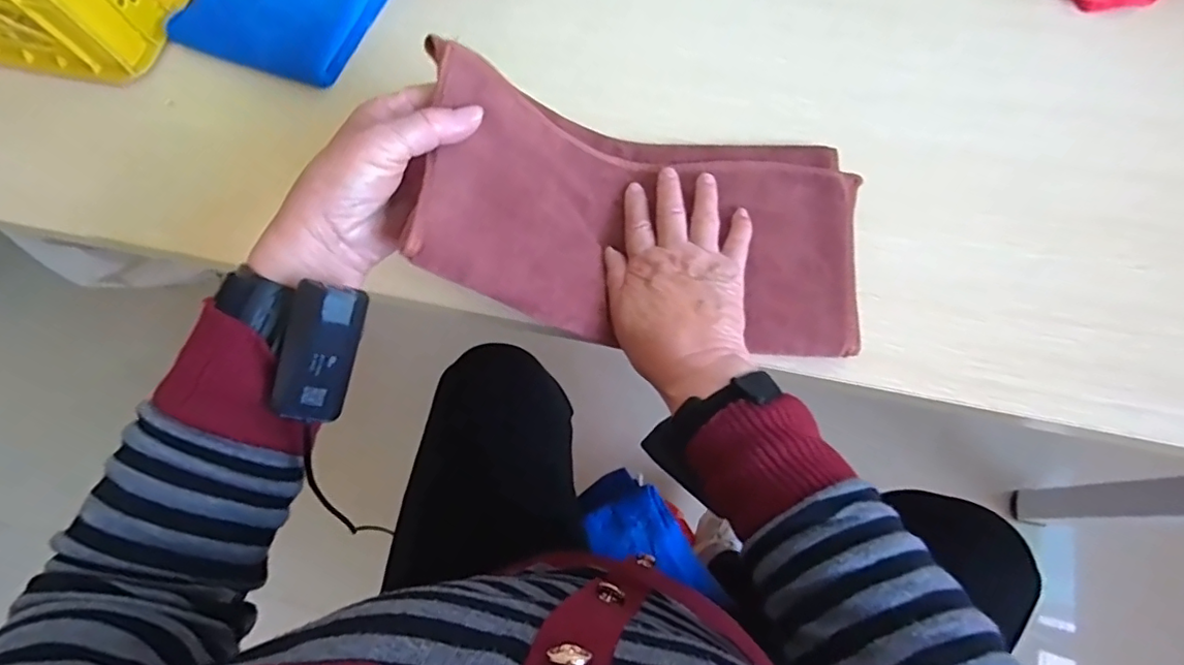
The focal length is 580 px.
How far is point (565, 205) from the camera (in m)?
0.307
